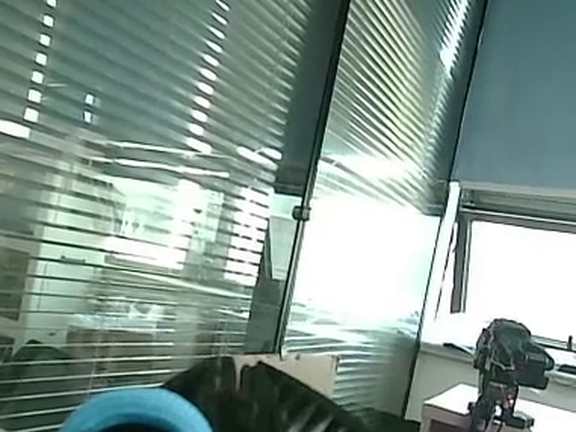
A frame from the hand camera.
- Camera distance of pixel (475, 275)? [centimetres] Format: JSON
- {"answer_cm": 273.0}
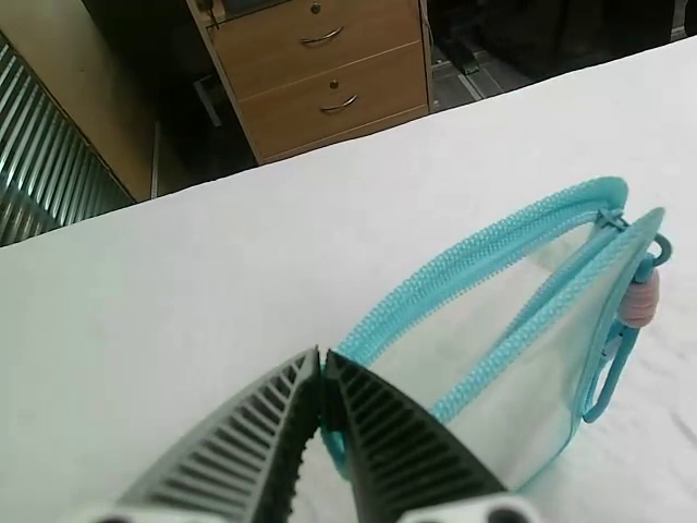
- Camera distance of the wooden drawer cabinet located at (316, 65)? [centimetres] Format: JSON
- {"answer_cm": 155.7}
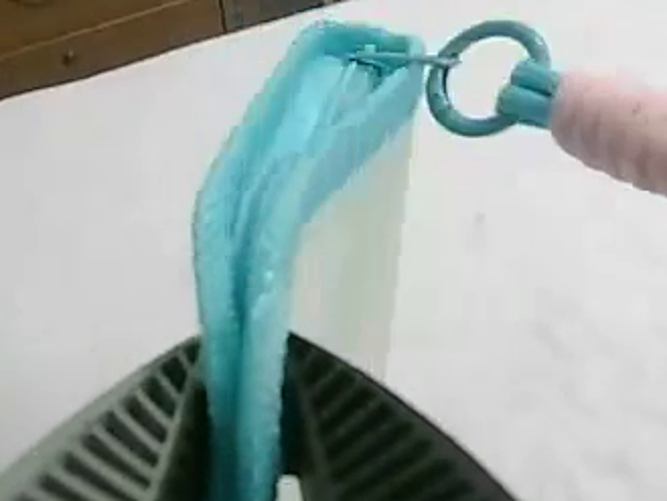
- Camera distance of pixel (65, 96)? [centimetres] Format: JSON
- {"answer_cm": 64.9}
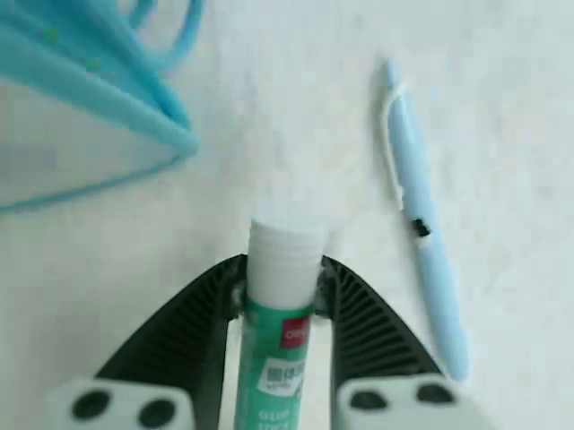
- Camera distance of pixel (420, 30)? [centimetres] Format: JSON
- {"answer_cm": 23.4}
